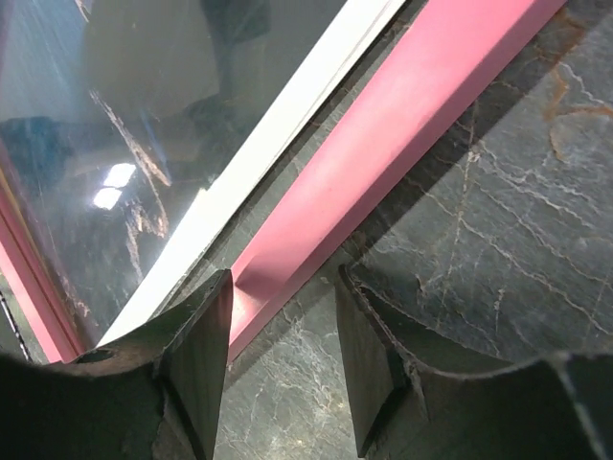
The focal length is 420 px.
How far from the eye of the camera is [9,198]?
1.018 feet

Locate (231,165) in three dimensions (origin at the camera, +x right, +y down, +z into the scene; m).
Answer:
(-0.032, -0.027, 0.173)

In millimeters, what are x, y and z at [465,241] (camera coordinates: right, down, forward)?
(48, 4, 128)

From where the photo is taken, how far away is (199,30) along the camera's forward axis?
171 mm

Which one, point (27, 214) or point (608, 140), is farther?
point (27, 214)

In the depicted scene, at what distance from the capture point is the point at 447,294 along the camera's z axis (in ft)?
0.436

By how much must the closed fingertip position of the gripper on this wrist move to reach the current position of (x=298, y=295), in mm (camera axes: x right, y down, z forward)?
(5, 9, 19)

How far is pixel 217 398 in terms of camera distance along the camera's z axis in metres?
0.112

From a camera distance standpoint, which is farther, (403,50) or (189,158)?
(189,158)

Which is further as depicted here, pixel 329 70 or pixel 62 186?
pixel 62 186

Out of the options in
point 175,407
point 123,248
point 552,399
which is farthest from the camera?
point 123,248

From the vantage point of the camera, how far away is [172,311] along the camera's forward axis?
0.100 m

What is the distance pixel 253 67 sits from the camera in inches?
6.24

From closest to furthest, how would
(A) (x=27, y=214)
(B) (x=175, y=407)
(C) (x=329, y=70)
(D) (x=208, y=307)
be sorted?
(B) (x=175, y=407) → (D) (x=208, y=307) → (C) (x=329, y=70) → (A) (x=27, y=214)

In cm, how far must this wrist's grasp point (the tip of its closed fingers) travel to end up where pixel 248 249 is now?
1.7

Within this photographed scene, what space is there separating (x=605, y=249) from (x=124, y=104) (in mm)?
209

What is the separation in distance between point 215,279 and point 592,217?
4.14 inches

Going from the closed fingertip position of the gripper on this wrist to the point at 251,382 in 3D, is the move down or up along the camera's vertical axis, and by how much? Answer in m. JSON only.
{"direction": "down", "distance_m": 0.054}

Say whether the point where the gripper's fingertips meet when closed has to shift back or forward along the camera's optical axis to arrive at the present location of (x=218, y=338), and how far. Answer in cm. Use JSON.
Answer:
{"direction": "back", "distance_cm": 3.9}

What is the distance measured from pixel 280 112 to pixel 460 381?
5.04 inches

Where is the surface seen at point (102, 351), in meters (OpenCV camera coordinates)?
(-0.038, 0.022, 0.075)

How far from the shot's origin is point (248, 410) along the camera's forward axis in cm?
19.5

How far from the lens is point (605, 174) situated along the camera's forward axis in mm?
106

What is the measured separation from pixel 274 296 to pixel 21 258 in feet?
0.793

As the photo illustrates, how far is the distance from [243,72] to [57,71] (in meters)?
0.151

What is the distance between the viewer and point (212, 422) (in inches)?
4.08
